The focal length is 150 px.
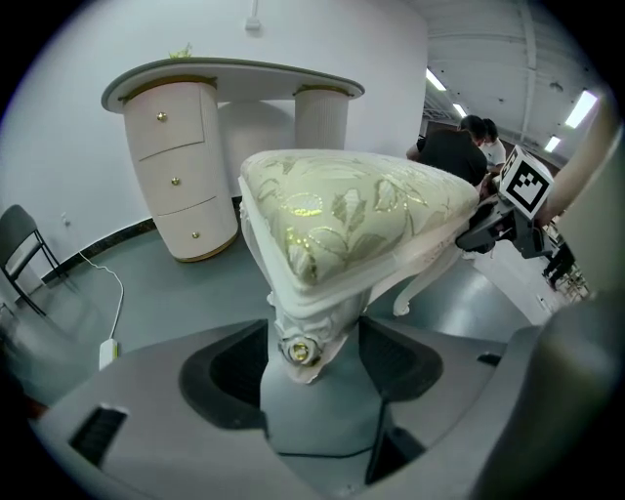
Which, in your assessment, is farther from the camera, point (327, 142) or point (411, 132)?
point (411, 132)

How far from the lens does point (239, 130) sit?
0.702 meters

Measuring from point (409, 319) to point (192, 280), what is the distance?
814 mm

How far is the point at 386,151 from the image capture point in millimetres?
1276

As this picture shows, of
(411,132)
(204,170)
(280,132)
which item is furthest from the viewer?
(411,132)

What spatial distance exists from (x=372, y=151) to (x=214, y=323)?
1.702 meters

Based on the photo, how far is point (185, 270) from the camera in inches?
21.00

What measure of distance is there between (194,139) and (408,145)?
1984 millimetres

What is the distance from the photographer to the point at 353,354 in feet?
1.129

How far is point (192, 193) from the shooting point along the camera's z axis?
42.7cm

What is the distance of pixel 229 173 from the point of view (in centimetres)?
83.6

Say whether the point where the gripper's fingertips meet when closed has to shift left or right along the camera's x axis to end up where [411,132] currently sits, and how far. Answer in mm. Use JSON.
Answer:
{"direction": "right", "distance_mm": 1106}

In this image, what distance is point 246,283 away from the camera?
20.23 inches

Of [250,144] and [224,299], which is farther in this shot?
[250,144]

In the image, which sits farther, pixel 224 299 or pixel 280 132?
pixel 280 132

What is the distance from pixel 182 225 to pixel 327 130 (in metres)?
0.769

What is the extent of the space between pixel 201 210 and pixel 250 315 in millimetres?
433

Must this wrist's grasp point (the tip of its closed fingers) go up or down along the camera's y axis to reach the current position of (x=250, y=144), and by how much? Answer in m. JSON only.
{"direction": "up", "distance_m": 0.731}

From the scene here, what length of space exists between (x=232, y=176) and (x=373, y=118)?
128.6 centimetres

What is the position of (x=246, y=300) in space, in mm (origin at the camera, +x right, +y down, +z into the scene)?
(-229, 174, 463)

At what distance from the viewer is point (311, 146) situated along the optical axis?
2.162 feet

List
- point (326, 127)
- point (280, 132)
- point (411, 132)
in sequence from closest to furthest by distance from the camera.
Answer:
point (326, 127) → point (280, 132) → point (411, 132)

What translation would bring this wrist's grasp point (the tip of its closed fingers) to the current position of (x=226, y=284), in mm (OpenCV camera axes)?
(-340, 80, 394)

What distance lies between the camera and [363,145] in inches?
45.18

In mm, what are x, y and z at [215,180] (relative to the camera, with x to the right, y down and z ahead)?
(-386, -273, 485)

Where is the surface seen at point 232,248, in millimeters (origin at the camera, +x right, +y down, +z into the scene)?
(-385, -5, 653)

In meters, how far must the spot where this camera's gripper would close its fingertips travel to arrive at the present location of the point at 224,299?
0.490
